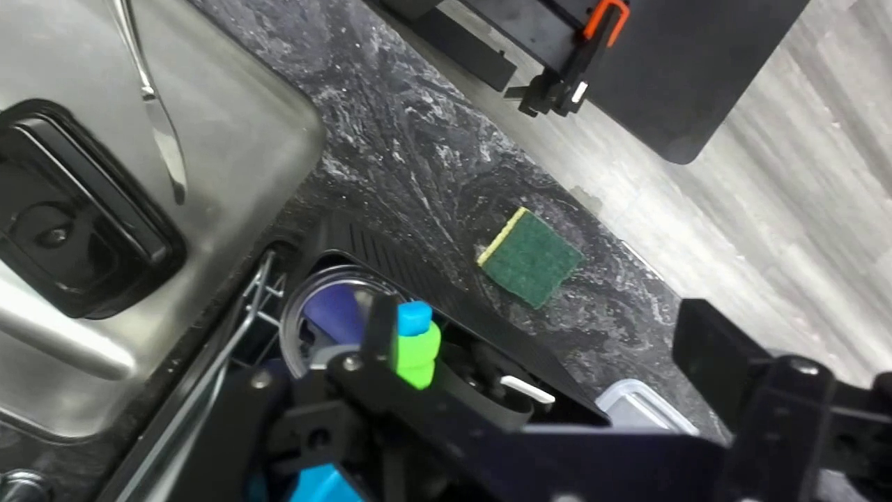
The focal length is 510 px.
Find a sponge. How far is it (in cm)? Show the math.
Pixel: (531, 258)
Edge pixels: (504, 288), (553, 230)
Span in the image = sqrt((553 - 504)^2 + (288 - 230)^2) = 76 px
Real span ≈ 7.2 cm
Distance = focal length * real span / span in the image = 510 * 7.2 / 76 = 48.3 cm
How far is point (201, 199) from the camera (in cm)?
56.4
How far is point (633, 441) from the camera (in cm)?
9.4
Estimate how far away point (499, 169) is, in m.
0.469
